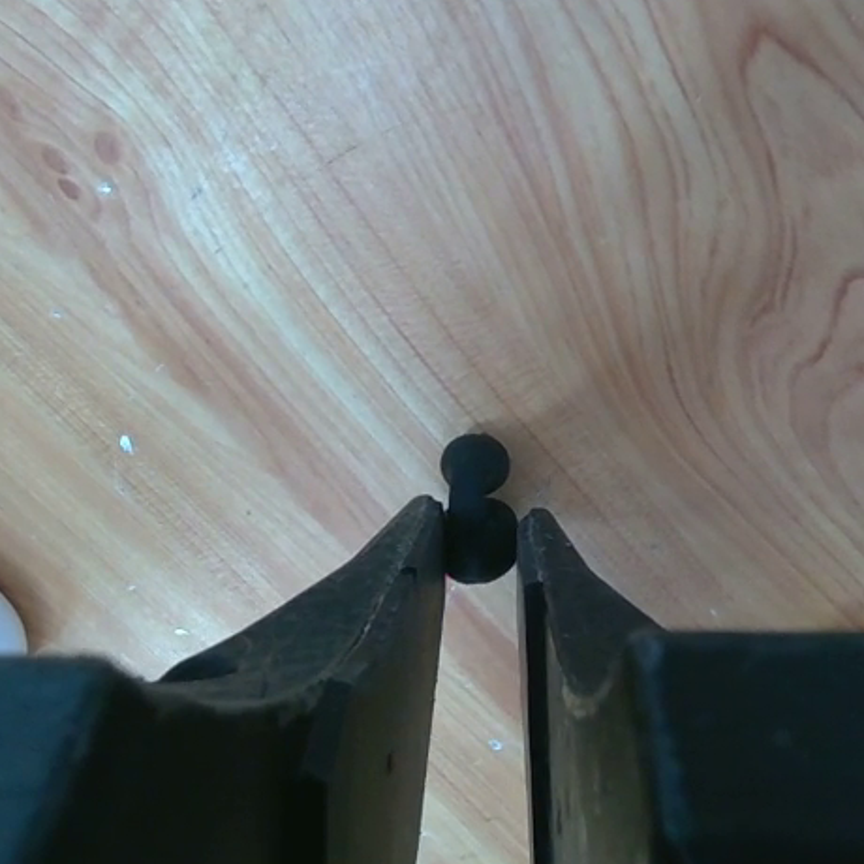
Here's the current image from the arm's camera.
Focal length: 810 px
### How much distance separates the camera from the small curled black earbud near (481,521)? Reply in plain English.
Measured from the camera, the small curled black earbud near (481,521) is 147 millimeters away.

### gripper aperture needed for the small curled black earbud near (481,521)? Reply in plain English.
A gripper closing on the small curled black earbud near (481,521) needs an opening of about 11 millimeters.

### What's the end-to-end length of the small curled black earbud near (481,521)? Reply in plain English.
The longest side of the small curled black earbud near (481,521) is approximately 27 millimeters.

